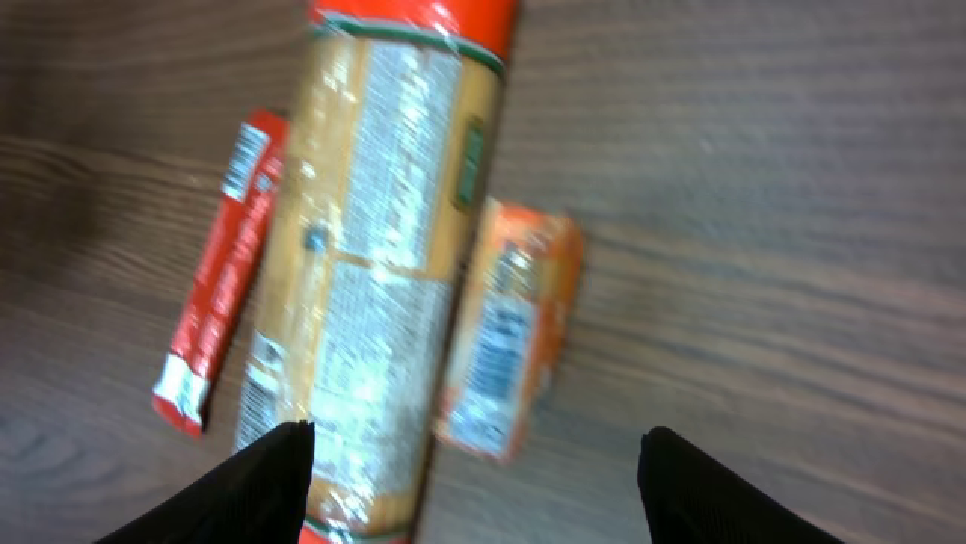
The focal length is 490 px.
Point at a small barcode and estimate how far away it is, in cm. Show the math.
Pixel: (252, 138)
Edge pixels: (229, 197), (256, 128)
Size in pixels = sqrt((256 - 229)**2 + (197 - 128)**2) = 74 px
True size ~ 3.4 cm
Distance = focal length * true size / size in pixels = 490 * 3.4 / 74 = 22.5 cm
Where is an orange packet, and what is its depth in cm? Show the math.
Pixel: (529, 251)
Edge pixels: (478, 453), (539, 211)
Size in pixels = sqrt((539 - 478)**2 + (453 - 211)**2) = 250 px
True size ~ 7.1 cm
Distance = focal length * true size / size in pixels = 490 * 7.1 / 250 = 13.9 cm
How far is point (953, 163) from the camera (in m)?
0.15
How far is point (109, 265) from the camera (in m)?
0.26
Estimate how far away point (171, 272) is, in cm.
24.5
